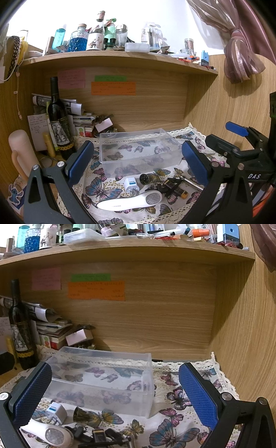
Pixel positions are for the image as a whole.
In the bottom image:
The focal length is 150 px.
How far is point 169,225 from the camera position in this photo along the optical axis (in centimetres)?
41.0

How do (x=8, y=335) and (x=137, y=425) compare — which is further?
(x=8, y=335)

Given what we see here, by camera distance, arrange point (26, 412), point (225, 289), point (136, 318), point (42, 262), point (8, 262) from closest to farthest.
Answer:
point (26, 412) → point (8, 262) → point (42, 262) → point (225, 289) → point (136, 318)

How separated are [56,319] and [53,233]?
12.29 inches

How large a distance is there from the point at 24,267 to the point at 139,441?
2.093 ft

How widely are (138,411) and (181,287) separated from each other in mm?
387

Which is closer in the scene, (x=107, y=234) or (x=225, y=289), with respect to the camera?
(x=107, y=234)

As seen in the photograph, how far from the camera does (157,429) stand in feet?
0.846

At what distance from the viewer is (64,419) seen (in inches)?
9.84

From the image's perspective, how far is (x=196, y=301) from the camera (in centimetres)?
47.8

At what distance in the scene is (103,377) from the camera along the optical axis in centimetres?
41.9

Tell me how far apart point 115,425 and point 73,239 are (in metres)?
0.370

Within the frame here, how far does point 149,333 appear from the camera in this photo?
0.526 metres

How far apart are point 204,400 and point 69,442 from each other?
229mm

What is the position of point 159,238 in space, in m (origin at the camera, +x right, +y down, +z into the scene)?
(0.047, -0.184, 0.244)

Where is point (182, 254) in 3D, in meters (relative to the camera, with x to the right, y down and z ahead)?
(0.107, -0.181, 0.299)

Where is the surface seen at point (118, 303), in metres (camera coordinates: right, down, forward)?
(-0.065, -0.108, 0.496)

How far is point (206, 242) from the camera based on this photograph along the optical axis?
0.771 feet

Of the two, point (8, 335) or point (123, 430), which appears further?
point (8, 335)

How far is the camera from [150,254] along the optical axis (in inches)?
12.52

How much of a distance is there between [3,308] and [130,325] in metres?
0.494

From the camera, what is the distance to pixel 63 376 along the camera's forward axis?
393 mm

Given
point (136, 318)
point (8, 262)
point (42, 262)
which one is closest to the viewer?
point (8, 262)
